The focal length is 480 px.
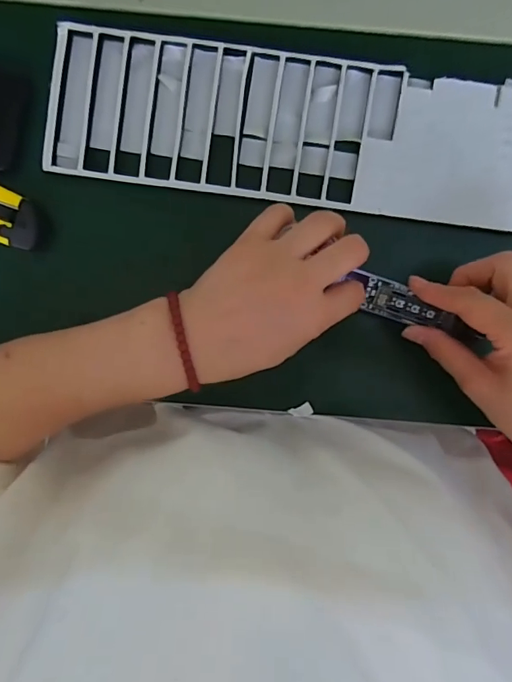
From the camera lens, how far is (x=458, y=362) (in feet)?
1.040

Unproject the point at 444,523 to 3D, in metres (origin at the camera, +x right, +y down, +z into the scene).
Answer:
(0.111, 0.107, 0.281)

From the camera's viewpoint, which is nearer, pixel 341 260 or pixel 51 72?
pixel 341 260

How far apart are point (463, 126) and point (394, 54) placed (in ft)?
0.272

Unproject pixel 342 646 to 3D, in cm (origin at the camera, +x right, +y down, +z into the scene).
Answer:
(3.6, 12.8, 20.0)

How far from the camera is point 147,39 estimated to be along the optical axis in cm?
35.8

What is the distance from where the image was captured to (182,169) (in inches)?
14.44

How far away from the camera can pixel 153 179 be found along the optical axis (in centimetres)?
36.7

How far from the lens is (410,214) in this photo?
37.1cm

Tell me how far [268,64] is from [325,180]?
0.324 feet

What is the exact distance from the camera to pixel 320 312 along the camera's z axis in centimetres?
30.0

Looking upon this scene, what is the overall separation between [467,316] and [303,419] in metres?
0.147

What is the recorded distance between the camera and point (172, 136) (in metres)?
0.366

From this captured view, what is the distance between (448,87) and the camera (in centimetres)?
36.1

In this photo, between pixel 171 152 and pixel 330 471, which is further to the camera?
pixel 171 152

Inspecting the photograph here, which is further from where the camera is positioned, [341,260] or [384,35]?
[384,35]

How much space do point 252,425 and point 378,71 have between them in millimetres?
282

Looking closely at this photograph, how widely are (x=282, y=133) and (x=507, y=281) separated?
196mm

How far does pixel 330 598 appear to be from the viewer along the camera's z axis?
22.0 centimetres

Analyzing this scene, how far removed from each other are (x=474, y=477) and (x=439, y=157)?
0.808 feet

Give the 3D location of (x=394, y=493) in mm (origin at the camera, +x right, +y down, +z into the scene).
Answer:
(84, 93, 291)
